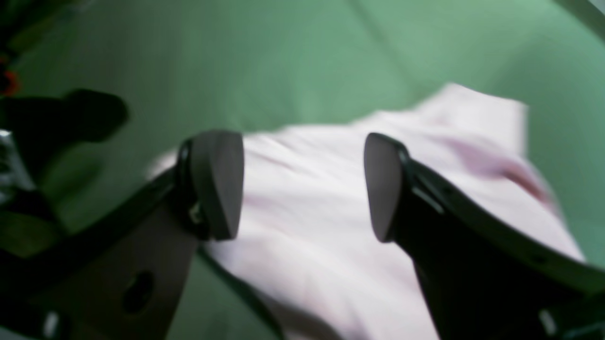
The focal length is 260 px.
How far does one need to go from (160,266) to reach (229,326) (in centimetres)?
18.6

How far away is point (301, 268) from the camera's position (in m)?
0.238

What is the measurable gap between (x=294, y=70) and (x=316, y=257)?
0.208 m

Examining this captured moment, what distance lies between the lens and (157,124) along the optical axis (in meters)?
0.282

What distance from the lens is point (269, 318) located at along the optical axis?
22.8 centimetres

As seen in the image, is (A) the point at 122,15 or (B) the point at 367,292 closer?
(B) the point at 367,292

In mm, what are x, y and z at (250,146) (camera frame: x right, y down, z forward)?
(-55, -25, 275)

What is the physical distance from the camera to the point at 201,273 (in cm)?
23.8

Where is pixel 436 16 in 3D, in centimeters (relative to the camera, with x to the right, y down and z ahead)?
(17.0, -19.5, 32.7)

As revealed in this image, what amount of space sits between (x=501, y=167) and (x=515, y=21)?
0.204m

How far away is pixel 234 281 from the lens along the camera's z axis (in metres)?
0.236

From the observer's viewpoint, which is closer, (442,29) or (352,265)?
(352,265)

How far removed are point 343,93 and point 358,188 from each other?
0.365ft

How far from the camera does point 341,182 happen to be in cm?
26.3

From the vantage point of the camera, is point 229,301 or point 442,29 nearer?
point 229,301

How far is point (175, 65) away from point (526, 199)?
16.02 inches

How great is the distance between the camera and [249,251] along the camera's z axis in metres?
0.243

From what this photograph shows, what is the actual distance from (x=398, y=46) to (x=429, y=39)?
41mm

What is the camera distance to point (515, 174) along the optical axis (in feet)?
0.866

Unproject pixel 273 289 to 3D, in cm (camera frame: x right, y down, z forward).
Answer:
(-2.7, 10.7, 23.4)

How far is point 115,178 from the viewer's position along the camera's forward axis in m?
0.264
